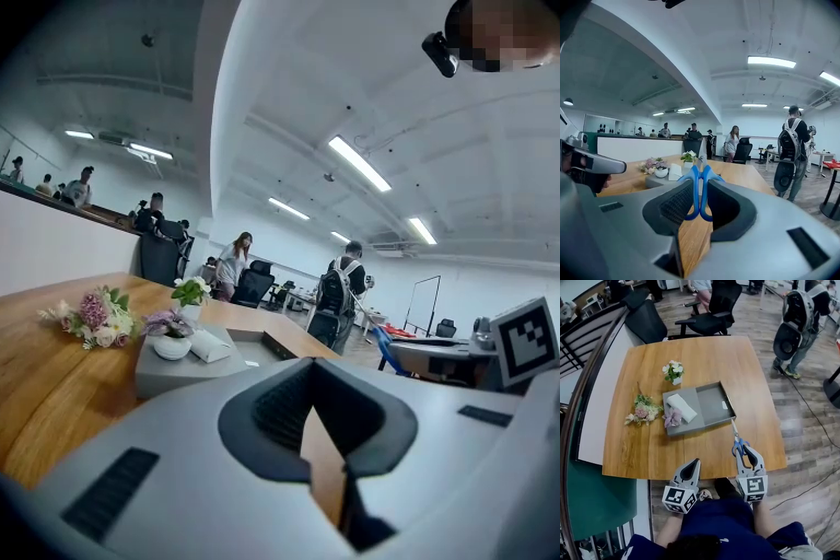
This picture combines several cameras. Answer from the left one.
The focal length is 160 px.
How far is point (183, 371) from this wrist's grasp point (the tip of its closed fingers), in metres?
0.217

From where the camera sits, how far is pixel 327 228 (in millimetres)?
5561

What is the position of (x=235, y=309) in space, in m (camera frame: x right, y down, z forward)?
(-0.230, 0.154, 0.851)

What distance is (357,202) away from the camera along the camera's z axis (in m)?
3.731

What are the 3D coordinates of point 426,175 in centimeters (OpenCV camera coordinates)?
(266.3, -202.9, 205.7)

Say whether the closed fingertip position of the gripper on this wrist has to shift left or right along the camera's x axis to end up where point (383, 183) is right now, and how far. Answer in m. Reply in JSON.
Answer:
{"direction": "right", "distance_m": 1.464}

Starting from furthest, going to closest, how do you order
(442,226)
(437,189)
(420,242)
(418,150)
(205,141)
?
(420,242)
(442,226)
(437,189)
(418,150)
(205,141)

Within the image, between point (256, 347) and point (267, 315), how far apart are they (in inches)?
18.81

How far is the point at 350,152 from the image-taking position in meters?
1.688

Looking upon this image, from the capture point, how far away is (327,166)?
9.237 feet

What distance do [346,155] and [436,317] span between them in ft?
14.961

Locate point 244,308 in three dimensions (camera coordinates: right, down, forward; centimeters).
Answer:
(-20.5, 16.5, 94.6)

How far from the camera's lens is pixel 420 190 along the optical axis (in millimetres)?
2463

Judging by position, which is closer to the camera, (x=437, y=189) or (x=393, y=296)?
(x=437, y=189)

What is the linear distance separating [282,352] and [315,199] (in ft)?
15.624

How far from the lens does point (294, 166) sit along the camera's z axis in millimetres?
3263

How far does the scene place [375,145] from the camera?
1.979m

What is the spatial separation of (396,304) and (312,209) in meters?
4.017

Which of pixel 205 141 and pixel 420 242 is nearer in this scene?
pixel 205 141

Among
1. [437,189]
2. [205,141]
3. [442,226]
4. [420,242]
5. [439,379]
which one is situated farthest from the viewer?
[420,242]

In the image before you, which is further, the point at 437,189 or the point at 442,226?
the point at 442,226

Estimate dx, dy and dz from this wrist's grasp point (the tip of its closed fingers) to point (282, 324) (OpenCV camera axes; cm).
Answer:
(-1.6, 18.0, 74.9)

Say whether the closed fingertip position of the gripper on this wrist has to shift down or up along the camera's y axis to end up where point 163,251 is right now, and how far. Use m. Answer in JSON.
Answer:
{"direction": "up", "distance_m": 0.245}

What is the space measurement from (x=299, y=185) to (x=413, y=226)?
11.177 feet

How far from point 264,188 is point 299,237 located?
76.94 inches

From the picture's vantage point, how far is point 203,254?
4567mm

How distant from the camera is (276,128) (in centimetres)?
231.3
